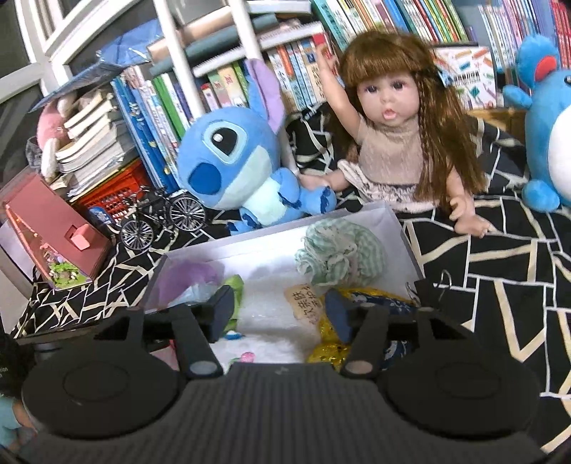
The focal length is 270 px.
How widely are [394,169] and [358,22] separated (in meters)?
0.247

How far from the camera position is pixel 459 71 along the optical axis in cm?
27.1

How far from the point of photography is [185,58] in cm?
31.9

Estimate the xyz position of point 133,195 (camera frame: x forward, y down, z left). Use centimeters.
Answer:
(44.3, -6.2, 28.0)

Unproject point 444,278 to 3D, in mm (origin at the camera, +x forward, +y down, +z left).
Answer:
(225, 50, -160)

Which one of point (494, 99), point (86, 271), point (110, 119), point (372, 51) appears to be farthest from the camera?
point (86, 271)

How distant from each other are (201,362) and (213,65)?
0.401 meters

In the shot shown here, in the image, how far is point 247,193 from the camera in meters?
0.323

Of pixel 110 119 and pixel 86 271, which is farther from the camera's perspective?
pixel 86 271

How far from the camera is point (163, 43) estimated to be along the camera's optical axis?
322mm

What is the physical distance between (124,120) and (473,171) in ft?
1.705

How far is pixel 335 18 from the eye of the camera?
0.292 m

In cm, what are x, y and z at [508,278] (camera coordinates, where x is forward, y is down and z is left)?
(18.9, 5.0, -22.3)

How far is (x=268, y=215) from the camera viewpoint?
335 millimetres

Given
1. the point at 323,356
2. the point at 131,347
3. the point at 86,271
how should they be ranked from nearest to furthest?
the point at 131,347
the point at 323,356
the point at 86,271

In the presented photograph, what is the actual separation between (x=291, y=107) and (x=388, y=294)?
12.31 inches

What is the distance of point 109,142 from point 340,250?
0.415 meters

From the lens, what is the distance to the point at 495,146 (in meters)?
0.287

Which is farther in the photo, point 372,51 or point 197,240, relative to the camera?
point 197,240

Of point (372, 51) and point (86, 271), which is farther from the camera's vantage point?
point (86, 271)

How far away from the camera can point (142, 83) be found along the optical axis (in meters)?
0.340

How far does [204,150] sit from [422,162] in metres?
0.252

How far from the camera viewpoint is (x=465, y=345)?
0.197ft
